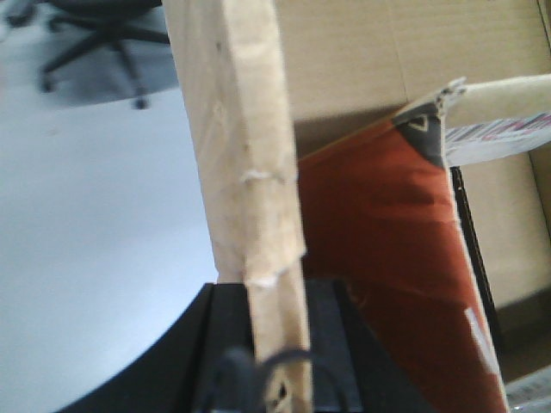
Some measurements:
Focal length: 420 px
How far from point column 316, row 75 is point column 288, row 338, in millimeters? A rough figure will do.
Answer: 232
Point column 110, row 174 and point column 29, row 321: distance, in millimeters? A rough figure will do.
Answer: 395
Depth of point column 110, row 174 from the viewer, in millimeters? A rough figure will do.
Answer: 1077
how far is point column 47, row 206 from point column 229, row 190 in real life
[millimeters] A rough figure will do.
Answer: 1053
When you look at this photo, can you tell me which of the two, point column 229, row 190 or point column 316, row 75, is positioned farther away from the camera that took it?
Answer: point column 316, row 75
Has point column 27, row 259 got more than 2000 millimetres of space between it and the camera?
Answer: no
